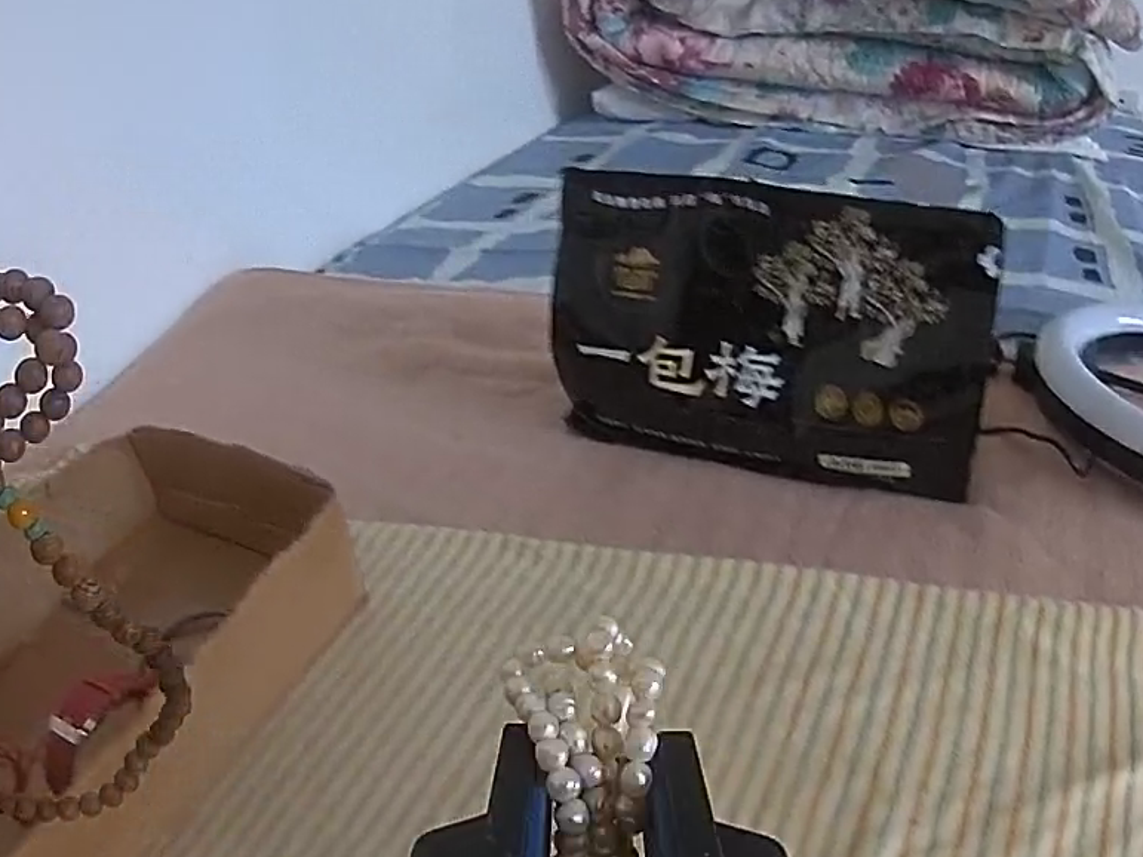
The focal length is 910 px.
1. Is the black printed bag at pixel 776,355 less broad than 7 cm?
1: No 2: Yes
1: No
2. which way would the black printed bag at pixel 776,355 have to go, left or right, to be in the middle of the frame horizontally?
1: left 2: right
1: left
